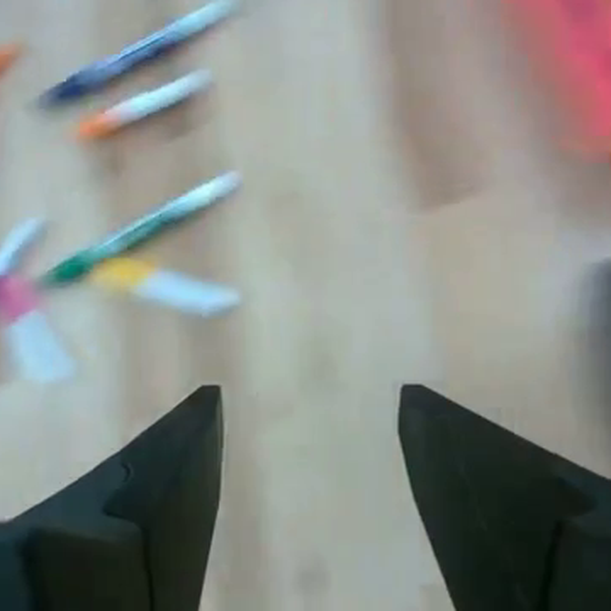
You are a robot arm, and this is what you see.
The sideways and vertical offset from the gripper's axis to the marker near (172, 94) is 6cm left and 6cm up.
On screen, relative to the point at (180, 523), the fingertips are higher.
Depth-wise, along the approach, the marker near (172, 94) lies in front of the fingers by 23cm.
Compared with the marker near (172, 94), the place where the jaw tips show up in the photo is lower.
